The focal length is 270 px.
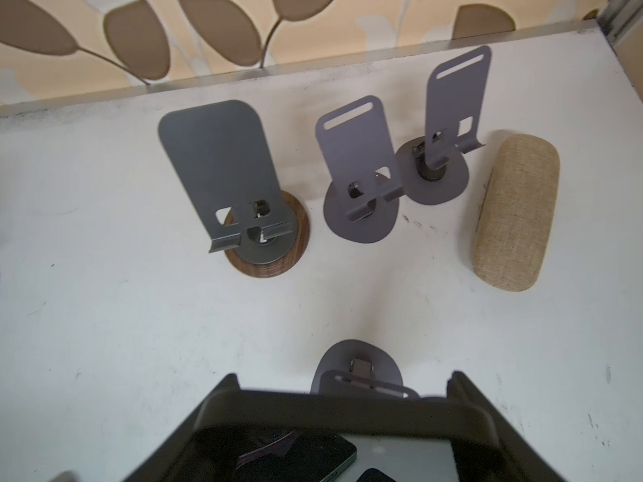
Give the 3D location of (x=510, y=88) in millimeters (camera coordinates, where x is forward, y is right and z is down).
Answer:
(329, 245, -184)

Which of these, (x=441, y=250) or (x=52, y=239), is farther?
(x=52, y=239)

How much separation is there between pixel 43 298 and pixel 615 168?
25.39 inches

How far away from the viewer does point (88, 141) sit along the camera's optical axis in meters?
0.366

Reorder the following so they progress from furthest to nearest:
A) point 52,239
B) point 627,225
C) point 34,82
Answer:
point 34,82 > point 52,239 > point 627,225

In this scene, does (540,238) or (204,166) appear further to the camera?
(540,238)

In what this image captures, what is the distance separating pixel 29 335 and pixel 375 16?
510mm

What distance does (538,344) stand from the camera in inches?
9.65

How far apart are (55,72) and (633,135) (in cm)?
72.2

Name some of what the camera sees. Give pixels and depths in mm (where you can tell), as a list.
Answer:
- beige case [514, 212]: 243 mm
- dark phone [322, 459]
- grey phone stand [357, 367]: 243 mm

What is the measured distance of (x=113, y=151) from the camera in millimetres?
358

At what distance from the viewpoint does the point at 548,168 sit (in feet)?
0.834

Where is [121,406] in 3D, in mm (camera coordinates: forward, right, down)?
(269, -184, 143)

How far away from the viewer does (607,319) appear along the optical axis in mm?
244

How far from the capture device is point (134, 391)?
272 mm

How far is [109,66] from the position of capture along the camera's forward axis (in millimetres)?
369

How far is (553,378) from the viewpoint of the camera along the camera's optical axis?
0.236m

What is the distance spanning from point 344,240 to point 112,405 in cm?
26.3
